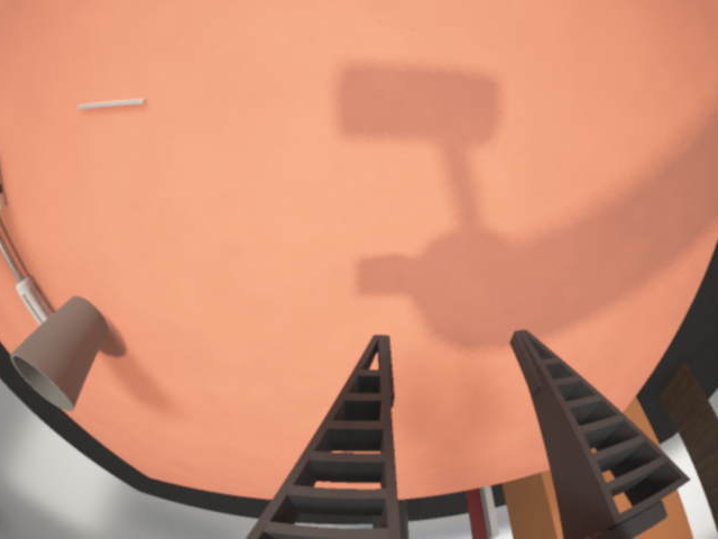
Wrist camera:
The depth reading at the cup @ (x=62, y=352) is 0.153 m.
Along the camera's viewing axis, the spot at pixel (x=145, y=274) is 0.181 m out.
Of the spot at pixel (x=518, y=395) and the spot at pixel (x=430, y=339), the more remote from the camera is the spot at pixel (x=518, y=395).
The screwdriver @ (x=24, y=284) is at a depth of 0.172 m.
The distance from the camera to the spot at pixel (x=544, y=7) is 0.094 m.
